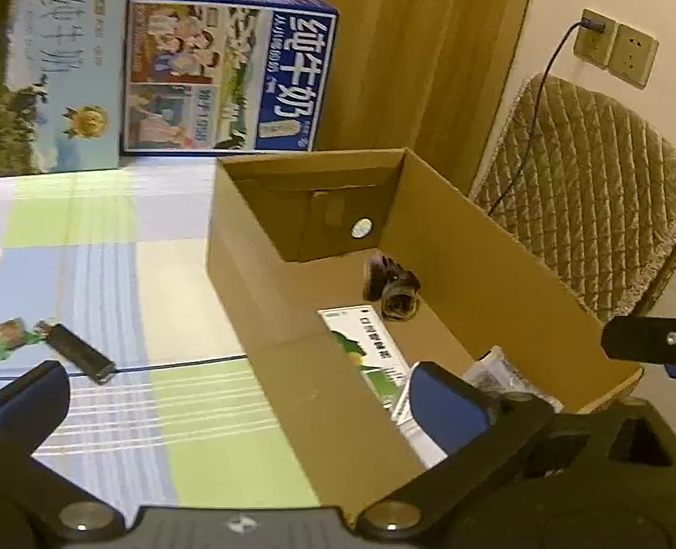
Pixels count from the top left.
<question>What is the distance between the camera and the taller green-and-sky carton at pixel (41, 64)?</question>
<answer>20 inches</answer>
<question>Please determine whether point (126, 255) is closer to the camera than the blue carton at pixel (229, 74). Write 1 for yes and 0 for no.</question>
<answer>1</answer>
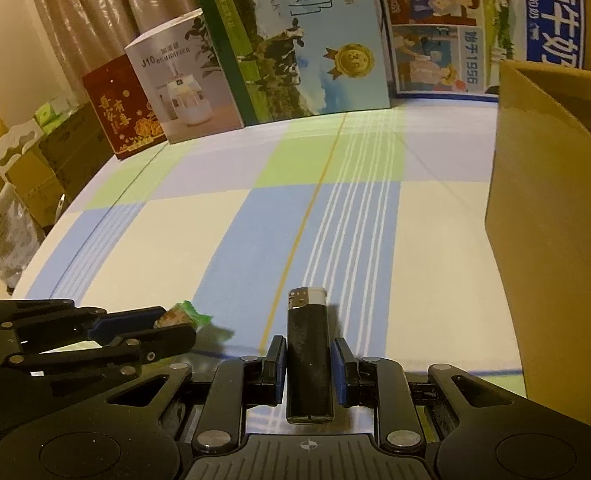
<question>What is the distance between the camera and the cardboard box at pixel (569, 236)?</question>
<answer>4 inches</answer>
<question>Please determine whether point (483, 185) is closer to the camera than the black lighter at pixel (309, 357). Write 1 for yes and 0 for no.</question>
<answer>0</answer>
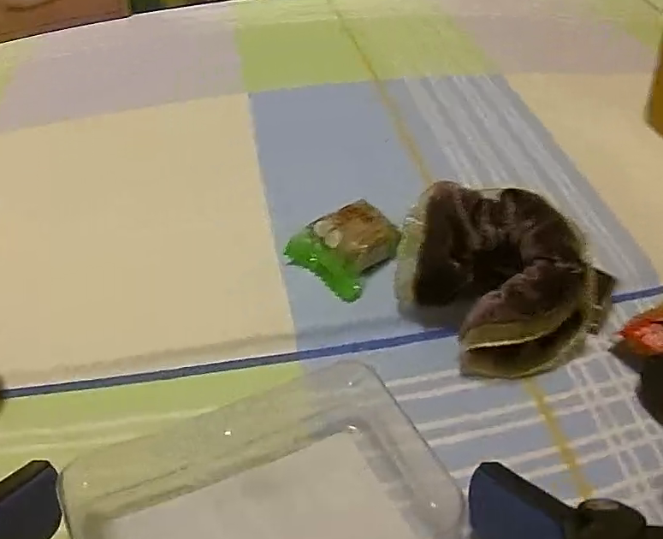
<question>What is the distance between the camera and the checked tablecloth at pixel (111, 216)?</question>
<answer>10 inches</answer>
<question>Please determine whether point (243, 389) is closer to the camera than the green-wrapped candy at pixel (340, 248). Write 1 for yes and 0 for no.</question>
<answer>1</answer>
